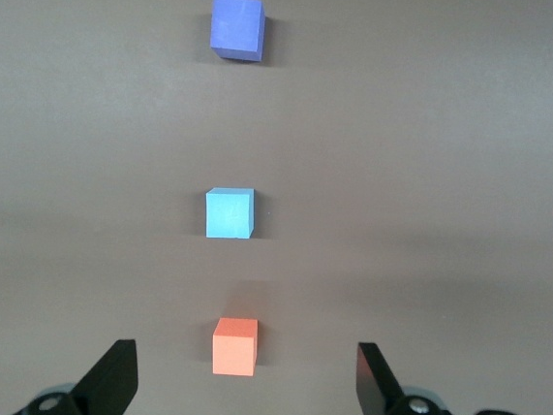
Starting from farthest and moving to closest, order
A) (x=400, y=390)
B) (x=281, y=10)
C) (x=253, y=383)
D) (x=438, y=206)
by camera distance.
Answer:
1. (x=253, y=383)
2. (x=438, y=206)
3. (x=281, y=10)
4. (x=400, y=390)

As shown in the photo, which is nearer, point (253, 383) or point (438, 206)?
point (438, 206)

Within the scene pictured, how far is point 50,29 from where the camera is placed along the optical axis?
53.4 centimetres

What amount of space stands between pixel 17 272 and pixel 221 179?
370mm

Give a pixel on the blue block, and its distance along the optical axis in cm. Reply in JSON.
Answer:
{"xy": [230, 214], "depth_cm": 49.4}

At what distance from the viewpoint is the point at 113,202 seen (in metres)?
0.574

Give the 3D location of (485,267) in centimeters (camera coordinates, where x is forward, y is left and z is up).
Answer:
(56.8, -32.0, -9.1)

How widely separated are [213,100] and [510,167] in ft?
1.448

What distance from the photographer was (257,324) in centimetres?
59.1

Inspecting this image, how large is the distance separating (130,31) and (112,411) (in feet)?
1.757

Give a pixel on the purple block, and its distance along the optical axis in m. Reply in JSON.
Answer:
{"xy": [238, 28], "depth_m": 0.466}

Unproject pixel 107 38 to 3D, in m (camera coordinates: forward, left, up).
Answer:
(0.533, 0.240, 0.241)

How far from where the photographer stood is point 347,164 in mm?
550

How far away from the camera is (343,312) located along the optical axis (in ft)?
1.935

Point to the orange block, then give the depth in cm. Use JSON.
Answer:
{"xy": [235, 346], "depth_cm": 54.5}

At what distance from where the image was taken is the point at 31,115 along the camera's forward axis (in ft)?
1.824

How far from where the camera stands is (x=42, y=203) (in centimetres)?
57.9

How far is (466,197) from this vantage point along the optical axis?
0.551 m

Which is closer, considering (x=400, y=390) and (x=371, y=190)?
(x=400, y=390)

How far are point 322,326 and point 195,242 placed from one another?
9.47 inches
